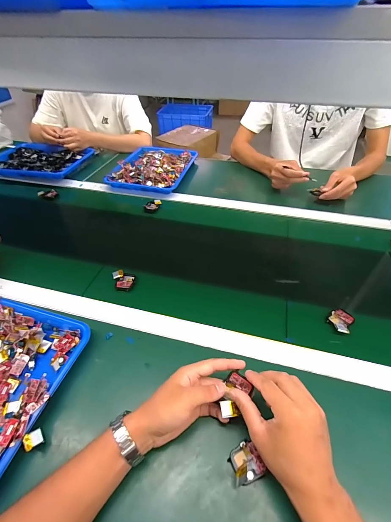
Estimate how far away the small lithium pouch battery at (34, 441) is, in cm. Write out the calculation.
Edges: (22, 445), (43, 434)
Actual size ~ 3.1 cm
Size in the image = sqrt((43 - 22)**2 + (445 - 434)**2) = 24 px
Focal length ~ 250 px
Distance from the camera = focal length * actual size / size in the image = 250 * 3.1 / 24 = 32.3 cm
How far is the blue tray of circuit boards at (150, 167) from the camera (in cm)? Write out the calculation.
Edges: (103, 181), (197, 155)
Actual size ~ 33.8 cm
Size in the image = sqrt((197 - 103)**2 + (181 - 155)**2) = 98 px
Distance from the camera = focal length * actual size / size in the image = 250 * 33.8 / 98 = 86.2 cm
